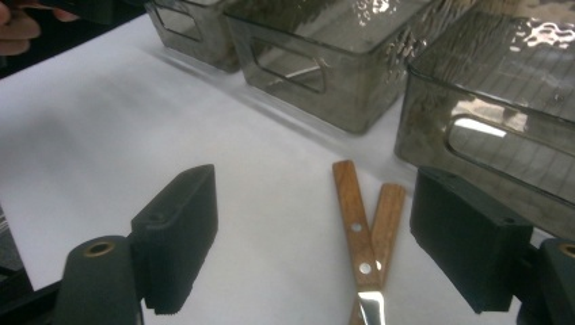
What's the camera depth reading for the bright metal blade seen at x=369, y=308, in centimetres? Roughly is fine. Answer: 15
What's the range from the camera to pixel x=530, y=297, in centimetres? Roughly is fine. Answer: 6
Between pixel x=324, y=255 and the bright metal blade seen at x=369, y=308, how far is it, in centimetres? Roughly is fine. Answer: 4
